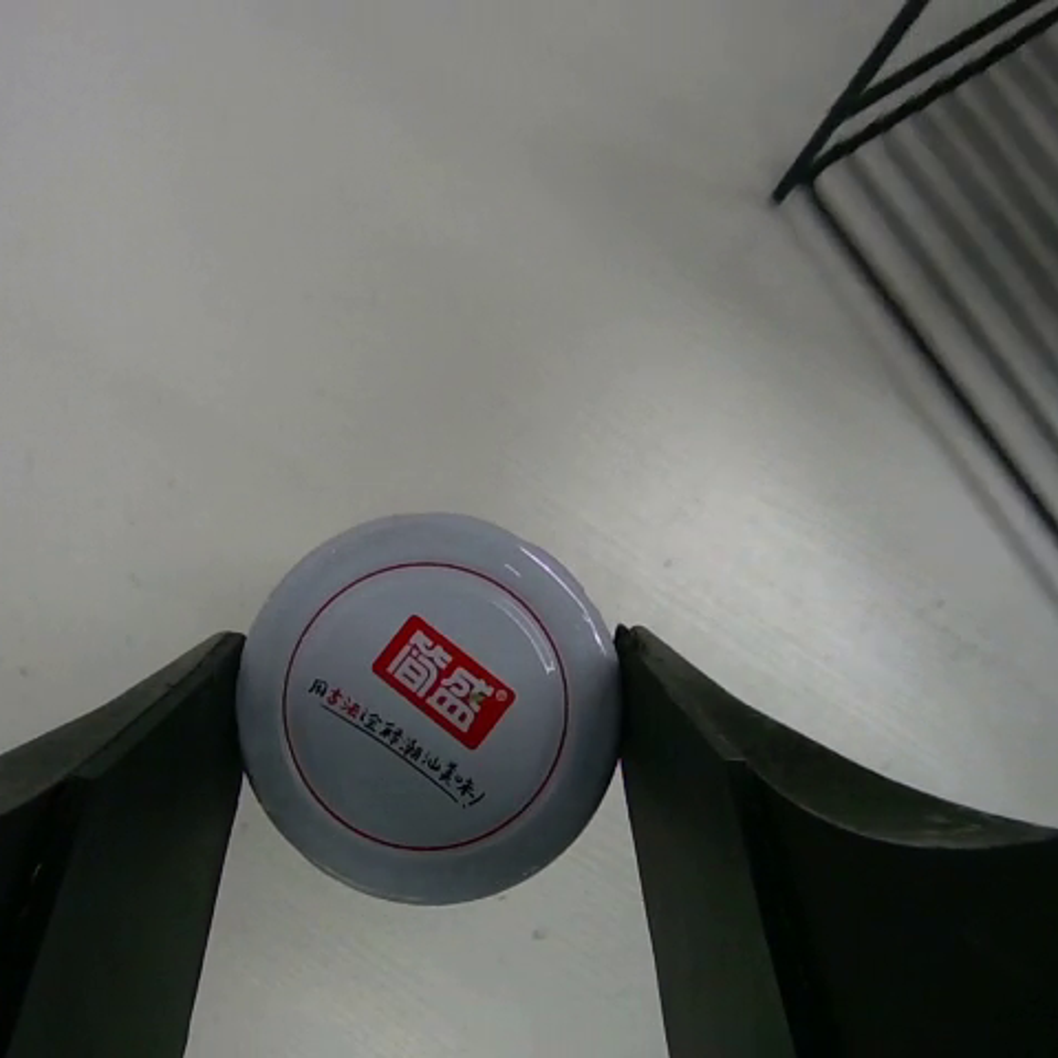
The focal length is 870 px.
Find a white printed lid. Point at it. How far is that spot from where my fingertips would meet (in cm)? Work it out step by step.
Where the fingertips would meet: at (434, 648), depth ≈ 14.9 cm
White printed lid: at (428, 706), depth ≈ 13.6 cm
Forward = object depth − fingertip depth = 13.6 − 14.9 = -1.3 cm
Right of the fingertips ≈ 0.0 cm
Down from the fingertips ≈ 0.7 cm
Distance = √(forward² + right² + down²) = √((-1.3)² + 0.0² + 0.7²) = 1.5 cm
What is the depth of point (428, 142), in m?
0.318
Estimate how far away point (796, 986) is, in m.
0.068
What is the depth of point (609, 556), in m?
0.301
